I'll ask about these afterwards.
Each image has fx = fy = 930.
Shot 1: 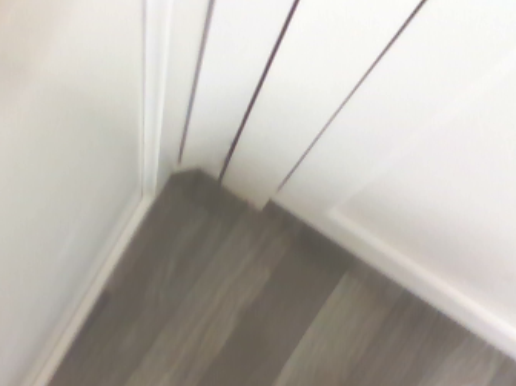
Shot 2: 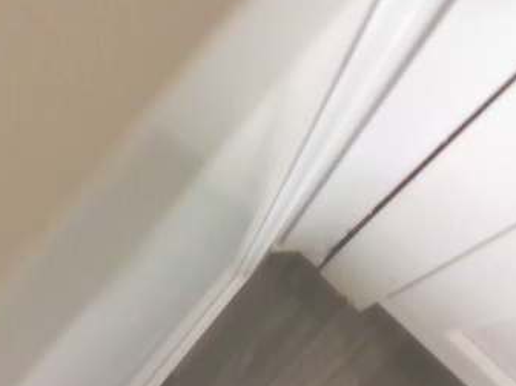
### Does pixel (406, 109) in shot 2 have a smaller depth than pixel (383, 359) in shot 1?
Yes.

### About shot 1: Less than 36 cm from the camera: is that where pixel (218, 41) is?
No.

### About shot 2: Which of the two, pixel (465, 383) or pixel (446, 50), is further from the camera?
Pixel (465, 383).

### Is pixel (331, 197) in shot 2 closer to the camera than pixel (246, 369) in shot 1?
Yes.

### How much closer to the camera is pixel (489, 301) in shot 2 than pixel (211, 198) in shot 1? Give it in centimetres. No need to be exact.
38 cm.

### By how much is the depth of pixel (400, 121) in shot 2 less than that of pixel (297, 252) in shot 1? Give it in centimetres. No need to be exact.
53 cm.

